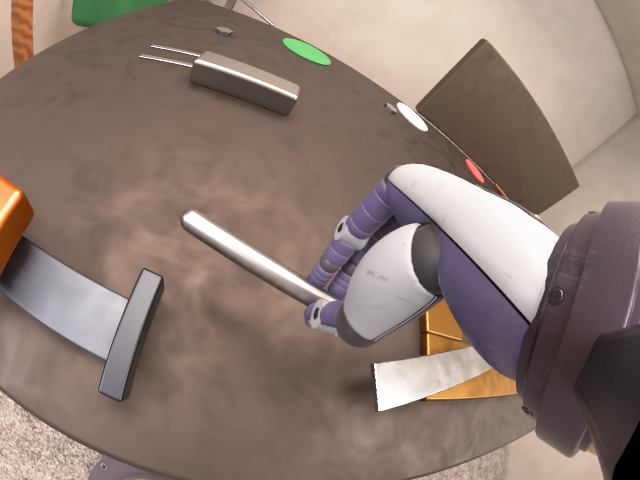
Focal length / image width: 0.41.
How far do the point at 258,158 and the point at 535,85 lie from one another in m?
2.47

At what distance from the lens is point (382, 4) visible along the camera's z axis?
1247mm

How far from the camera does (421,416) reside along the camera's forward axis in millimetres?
281

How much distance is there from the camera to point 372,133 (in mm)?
592

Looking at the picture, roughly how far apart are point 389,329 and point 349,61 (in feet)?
6.91

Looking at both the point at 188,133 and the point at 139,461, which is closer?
the point at 139,461

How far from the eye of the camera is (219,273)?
251 mm

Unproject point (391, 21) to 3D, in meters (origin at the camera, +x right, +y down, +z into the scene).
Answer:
(0.507, -1.551, 1.343)

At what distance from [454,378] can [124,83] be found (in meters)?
0.67

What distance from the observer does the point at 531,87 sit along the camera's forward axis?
1.41 m

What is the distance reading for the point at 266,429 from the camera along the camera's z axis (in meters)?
0.20

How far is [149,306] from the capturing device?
15.9 centimetres

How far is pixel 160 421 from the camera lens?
6.04 inches

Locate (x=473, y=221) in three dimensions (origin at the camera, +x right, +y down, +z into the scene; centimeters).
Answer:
(4.2, -0.5, 6.3)

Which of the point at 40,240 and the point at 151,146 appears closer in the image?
the point at 40,240

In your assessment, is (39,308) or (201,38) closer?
(39,308)

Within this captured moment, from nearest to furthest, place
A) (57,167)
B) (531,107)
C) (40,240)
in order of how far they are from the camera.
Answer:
(40,240)
(57,167)
(531,107)

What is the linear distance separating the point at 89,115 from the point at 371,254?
1.358ft

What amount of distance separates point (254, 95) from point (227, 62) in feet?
0.27

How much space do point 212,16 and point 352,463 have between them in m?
1.09

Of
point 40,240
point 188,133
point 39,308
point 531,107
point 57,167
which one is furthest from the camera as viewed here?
point 531,107

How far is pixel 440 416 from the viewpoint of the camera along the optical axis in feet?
0.97

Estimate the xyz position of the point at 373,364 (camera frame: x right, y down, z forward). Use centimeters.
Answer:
(5.3, 12.3, 23.4)
